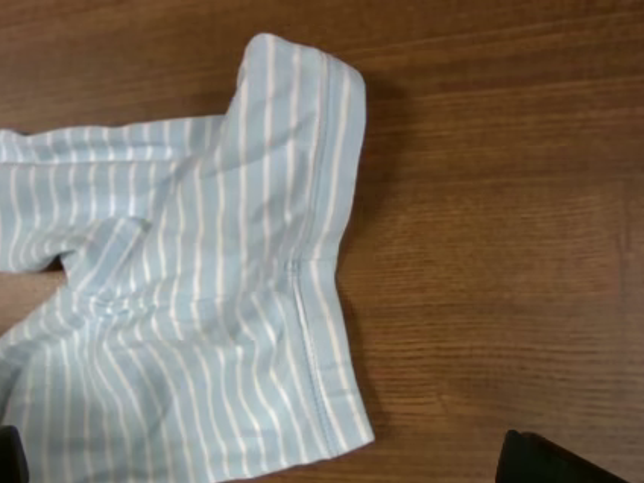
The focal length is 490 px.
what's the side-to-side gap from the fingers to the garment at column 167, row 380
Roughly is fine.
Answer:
Roughly 5 centimeters left for the garment at column 167, row 380.
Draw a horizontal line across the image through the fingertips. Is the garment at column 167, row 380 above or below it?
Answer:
In the image, the garment at column 167, row 380 is above the fingertips.
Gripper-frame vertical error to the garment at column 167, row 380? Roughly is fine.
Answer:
You'd move 8 centimeters down.
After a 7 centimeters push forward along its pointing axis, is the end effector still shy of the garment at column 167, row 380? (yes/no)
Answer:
yes
